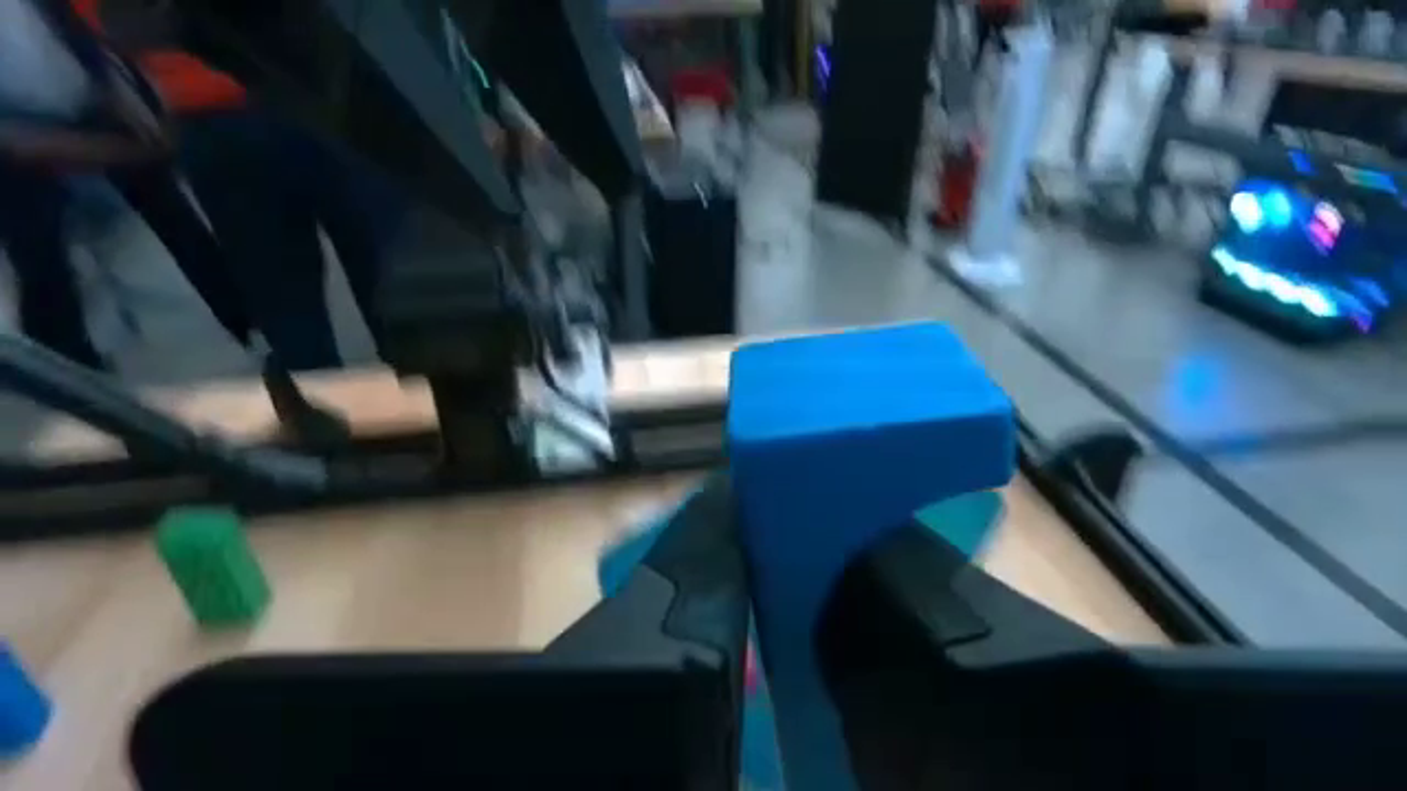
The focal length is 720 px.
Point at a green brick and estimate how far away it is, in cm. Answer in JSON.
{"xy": [203, 546], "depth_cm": 35.9}
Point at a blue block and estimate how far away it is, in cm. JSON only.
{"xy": [871, 425], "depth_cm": 7.5}
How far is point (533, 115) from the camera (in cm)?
15.3
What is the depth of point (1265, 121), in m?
2.852
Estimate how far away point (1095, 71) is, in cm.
367.1
